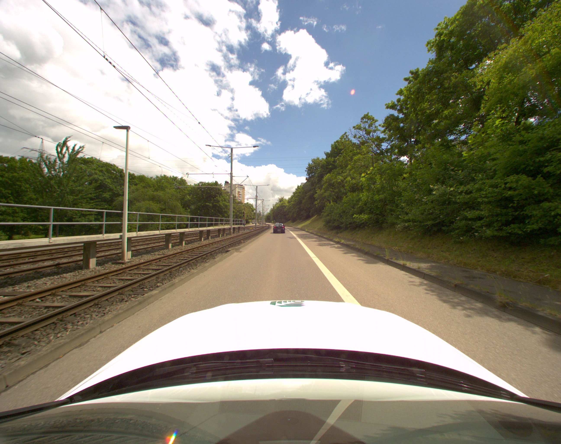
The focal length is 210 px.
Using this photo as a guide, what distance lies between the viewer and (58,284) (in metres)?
5.52

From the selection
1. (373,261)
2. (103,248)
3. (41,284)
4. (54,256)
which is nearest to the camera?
(41,284)

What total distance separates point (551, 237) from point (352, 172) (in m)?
11.4

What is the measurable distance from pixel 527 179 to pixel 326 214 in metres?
20.7

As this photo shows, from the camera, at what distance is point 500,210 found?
5.88 metres

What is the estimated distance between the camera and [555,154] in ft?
14.9

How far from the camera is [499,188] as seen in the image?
5908mm

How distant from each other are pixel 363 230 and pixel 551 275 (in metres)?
12.0

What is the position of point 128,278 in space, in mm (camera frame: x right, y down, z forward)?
(-4628, 1668, 6209)

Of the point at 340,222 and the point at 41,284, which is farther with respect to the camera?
the point at 340,222

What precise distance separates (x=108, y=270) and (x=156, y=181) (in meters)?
74.4

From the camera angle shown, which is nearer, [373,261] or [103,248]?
[373,261]

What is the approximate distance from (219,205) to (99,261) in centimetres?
7413

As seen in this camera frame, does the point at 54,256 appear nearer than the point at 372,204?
Yes

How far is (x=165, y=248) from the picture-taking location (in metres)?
12.5

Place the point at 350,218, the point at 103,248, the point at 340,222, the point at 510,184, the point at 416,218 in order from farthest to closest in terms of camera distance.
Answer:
the point at 340,222
the point at 350,218
the point at 103,248
the point at 416,218
the point at 510,184

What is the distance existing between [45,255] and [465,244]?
17.6 m

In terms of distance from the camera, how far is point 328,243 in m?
15.1

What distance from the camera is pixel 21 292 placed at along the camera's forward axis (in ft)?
15.6

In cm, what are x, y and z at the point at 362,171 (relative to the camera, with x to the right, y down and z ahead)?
(603, -376, 1618)

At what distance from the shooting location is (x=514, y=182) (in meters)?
5.03

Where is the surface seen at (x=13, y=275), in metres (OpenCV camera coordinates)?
(-7.98, 1.57, 6.17)

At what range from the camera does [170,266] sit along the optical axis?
7.89 metres
